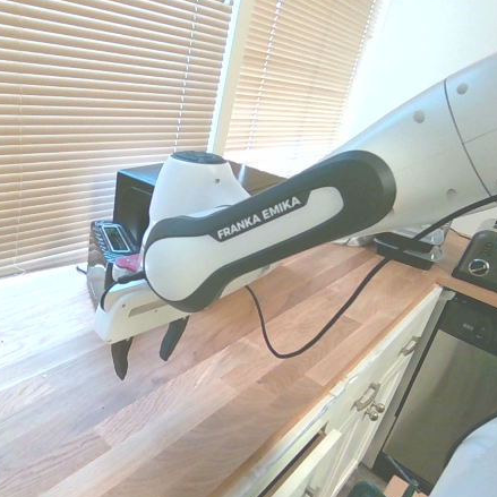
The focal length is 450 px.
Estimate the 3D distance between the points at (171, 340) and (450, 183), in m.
0.471
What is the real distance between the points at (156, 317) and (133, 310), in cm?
5.2
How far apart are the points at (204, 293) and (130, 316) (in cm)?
18.4
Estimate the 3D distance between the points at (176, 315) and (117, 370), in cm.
12.3
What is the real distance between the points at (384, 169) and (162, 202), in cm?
26.8
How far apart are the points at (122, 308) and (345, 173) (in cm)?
32.7
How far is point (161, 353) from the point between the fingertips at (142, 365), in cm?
4.1
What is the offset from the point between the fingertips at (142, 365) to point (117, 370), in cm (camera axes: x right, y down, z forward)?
-3.4, 0.0, -3.5
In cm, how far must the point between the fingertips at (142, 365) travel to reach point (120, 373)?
5.1
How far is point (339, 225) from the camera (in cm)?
35.8
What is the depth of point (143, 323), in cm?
61.8
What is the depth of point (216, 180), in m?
0.518
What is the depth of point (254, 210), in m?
0.391
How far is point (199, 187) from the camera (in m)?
0.521
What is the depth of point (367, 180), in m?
0.342
